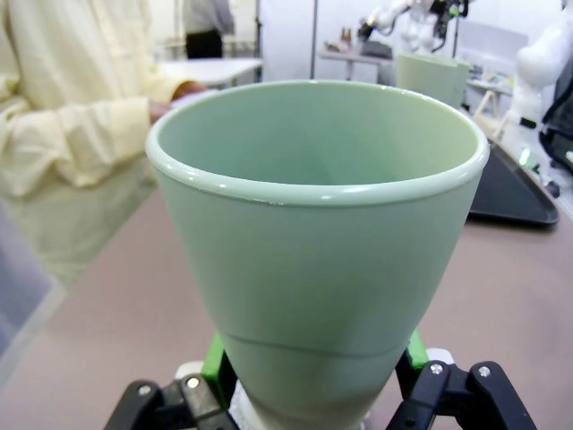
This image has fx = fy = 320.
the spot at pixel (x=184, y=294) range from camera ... 25.0 centimetres
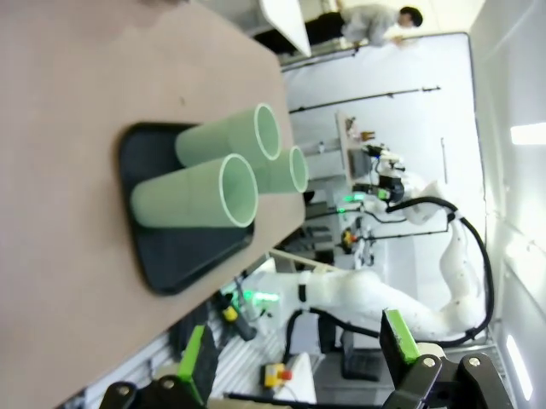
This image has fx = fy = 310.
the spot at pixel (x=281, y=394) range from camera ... 93.5 centimetres
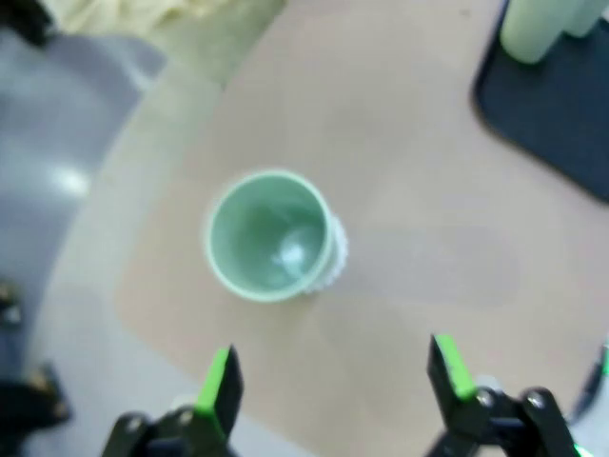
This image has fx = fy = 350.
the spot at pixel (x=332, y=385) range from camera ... 35.5 centimetres
